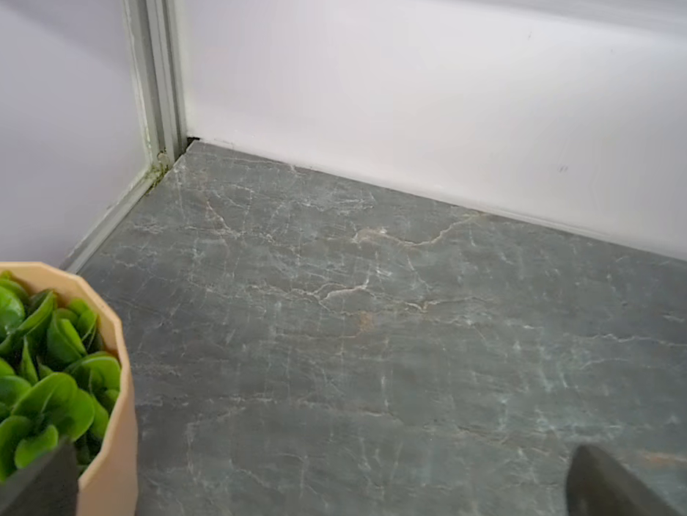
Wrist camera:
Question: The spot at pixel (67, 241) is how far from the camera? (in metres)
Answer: 0.412

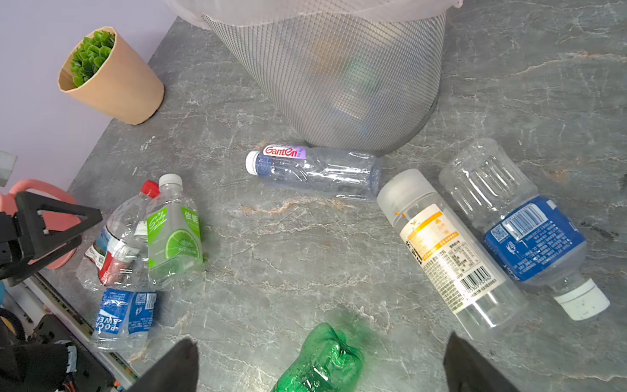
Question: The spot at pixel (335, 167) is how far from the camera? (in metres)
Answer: 0.341

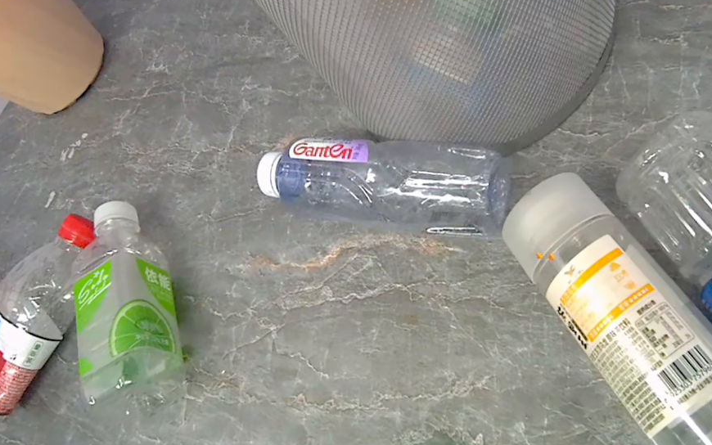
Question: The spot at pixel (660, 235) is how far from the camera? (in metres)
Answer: 0.279

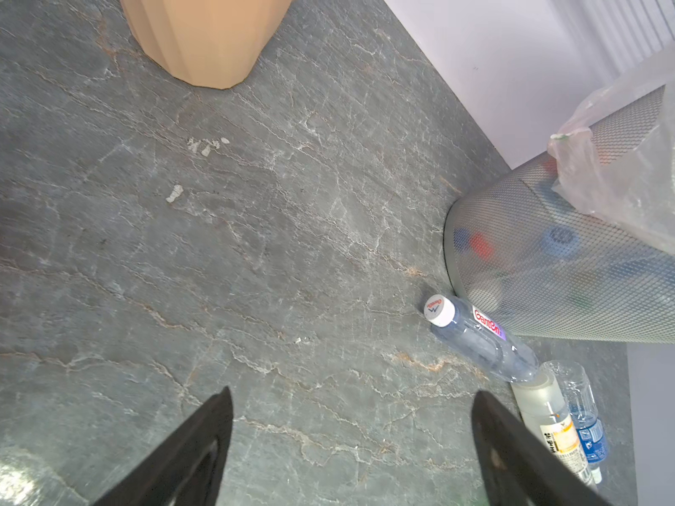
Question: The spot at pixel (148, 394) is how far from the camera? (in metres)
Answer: 0.207

